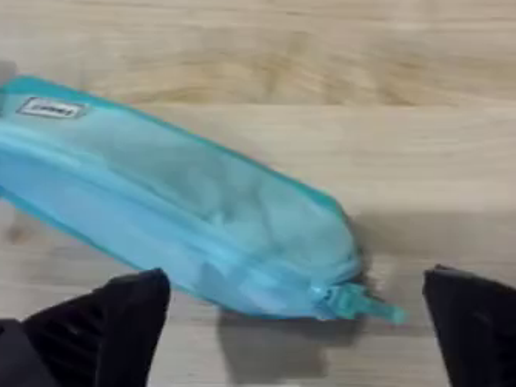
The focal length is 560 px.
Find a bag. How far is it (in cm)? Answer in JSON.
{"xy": [171, 202], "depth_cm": 25.8}
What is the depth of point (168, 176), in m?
0.265
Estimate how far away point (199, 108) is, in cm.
34.7
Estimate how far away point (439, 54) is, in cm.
33.6
